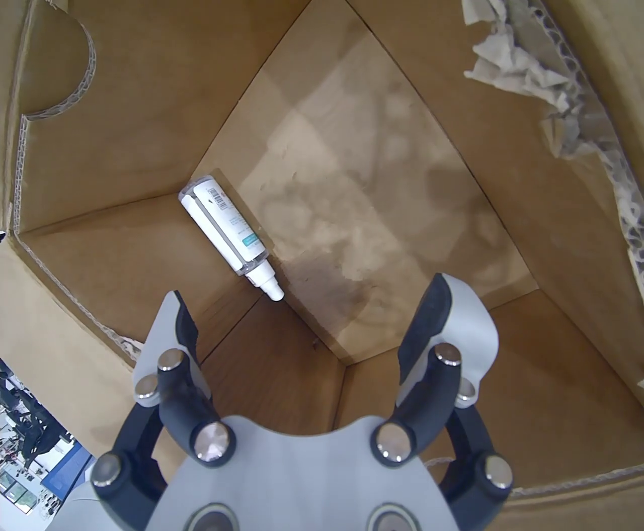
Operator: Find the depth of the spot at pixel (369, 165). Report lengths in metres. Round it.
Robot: about 0.20 m
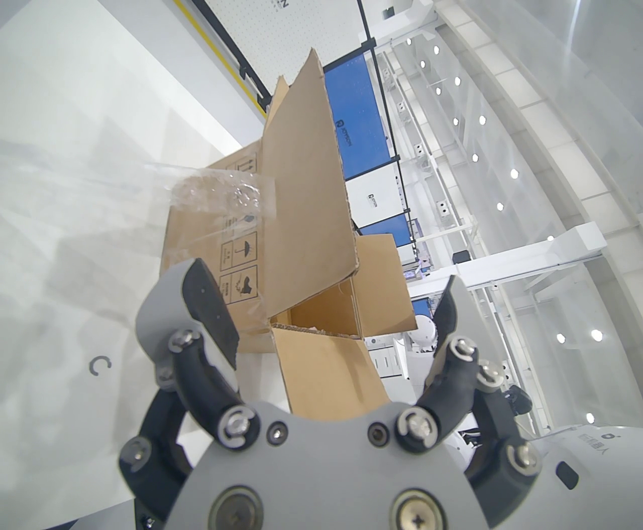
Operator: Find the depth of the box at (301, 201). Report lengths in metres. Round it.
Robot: about 0.21 m
